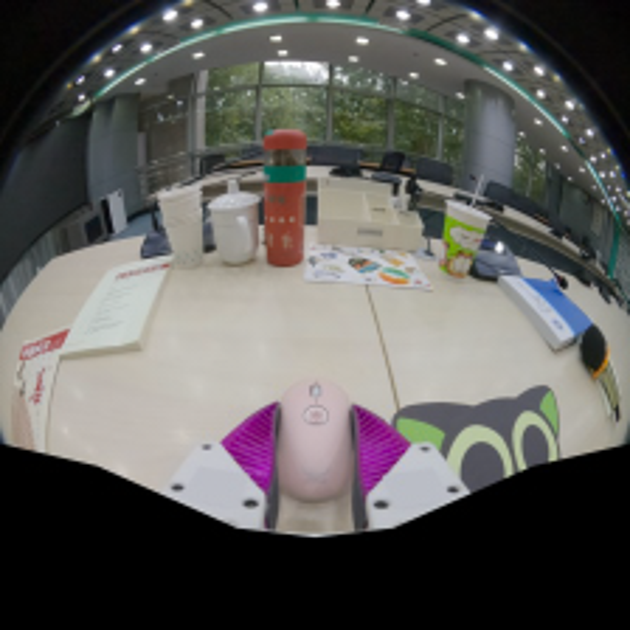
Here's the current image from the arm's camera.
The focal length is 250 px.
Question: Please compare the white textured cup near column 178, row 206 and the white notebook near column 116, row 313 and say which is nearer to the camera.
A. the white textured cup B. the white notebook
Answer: B.

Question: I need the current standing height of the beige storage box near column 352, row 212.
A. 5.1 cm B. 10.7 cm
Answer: B.

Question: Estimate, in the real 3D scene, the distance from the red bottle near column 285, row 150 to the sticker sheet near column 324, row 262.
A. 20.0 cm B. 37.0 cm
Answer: A.

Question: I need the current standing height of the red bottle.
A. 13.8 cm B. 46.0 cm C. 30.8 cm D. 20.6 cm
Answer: D.

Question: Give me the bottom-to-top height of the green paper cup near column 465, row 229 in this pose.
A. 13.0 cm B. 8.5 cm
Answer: A.

